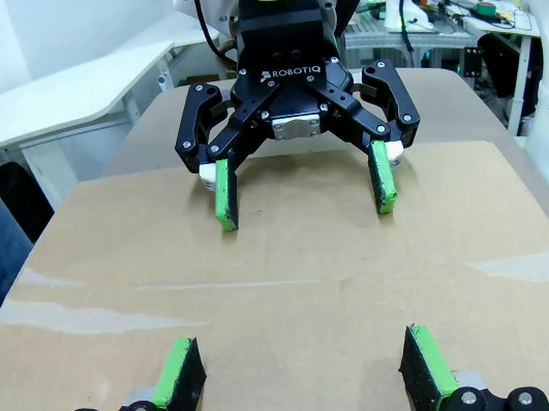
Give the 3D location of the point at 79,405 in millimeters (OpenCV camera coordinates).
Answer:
(-87, 88, 135)

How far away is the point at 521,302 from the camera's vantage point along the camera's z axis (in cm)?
14.9

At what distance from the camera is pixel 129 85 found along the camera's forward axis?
0.841 meters

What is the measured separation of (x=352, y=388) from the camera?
129 millimetres

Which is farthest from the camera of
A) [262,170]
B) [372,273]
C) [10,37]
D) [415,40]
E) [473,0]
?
[473,0]

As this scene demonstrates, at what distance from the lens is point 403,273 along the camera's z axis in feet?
0.578

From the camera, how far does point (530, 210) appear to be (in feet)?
0.643

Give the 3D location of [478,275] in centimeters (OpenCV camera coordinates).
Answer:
(10.2, 3.4, 16.7)

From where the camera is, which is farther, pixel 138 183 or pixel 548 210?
pixel 548 210

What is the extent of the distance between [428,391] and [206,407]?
3.38 inches

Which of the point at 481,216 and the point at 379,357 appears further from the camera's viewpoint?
the point at 481,216

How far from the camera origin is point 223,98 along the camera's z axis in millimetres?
252

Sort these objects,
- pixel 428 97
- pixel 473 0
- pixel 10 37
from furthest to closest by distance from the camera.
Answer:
pixel 473 0
pixel 10 37
pixel 428 97

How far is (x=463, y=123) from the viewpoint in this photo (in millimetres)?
485

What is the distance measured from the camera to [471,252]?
17.8 cm

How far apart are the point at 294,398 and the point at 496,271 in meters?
0.118

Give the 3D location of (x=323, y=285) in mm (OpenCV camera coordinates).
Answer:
(23, 38, 177)

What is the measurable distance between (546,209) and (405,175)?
231 mm

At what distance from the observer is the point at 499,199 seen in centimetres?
20.7

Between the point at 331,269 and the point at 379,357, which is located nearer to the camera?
the point at 379,357

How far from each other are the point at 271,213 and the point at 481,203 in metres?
0.130

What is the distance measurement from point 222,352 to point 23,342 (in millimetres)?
117

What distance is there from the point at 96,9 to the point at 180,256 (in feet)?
6.735
